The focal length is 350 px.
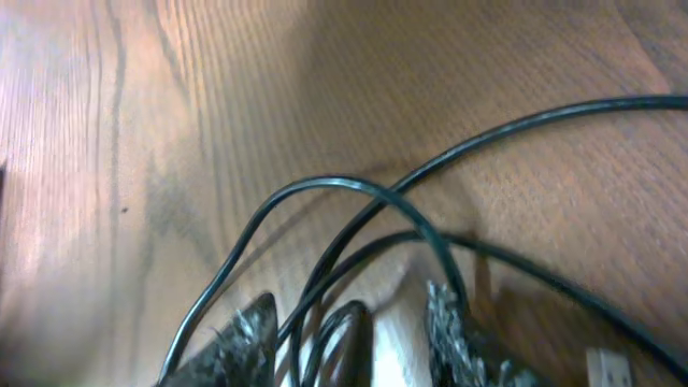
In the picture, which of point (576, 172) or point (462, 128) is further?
point (462, 128)

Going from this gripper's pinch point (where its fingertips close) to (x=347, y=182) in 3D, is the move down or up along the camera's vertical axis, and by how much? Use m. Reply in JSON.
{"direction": "up", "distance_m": 0.039}

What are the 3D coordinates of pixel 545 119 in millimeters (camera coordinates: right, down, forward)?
(76, -27, 128)

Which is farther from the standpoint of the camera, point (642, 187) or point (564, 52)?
point (564, 52)

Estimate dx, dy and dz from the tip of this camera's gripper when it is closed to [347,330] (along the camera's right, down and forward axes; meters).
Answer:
(0.003, 0.019, 0.041)

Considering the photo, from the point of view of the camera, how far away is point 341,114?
169 mm

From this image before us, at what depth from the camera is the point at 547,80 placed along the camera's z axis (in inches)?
5.26

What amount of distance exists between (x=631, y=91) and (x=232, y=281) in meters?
0.178

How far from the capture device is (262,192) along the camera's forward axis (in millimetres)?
175

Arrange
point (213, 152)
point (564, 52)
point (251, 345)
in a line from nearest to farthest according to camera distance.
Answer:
1. point (251, 345)
2. point (564, 52)
3. point (213, 152)

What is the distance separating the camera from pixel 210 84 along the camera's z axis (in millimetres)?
218

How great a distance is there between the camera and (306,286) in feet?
0.488

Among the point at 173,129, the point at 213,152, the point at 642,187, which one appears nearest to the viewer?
the point at 642,187

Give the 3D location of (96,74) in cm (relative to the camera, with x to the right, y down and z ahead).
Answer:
(-20.0, -9.6, 28.2)

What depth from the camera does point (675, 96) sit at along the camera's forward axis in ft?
0.374

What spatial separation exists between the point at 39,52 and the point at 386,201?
403mm

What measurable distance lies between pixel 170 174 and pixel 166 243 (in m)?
0.042

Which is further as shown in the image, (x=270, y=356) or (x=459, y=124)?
(x=459, y=124)

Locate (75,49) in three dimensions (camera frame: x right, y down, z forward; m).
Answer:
(-0.239, -0.128, 0.311)

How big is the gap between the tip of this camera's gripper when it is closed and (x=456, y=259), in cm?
5.5

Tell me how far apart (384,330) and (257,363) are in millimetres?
62

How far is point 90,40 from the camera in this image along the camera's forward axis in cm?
30.5

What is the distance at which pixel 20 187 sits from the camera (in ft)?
0.912

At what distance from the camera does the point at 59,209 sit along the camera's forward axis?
0.246 m

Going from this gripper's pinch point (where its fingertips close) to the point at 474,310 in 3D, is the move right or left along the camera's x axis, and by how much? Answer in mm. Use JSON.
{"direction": "right", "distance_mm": 47}

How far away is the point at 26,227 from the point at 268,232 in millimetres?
219

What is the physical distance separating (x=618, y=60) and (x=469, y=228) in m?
0.081
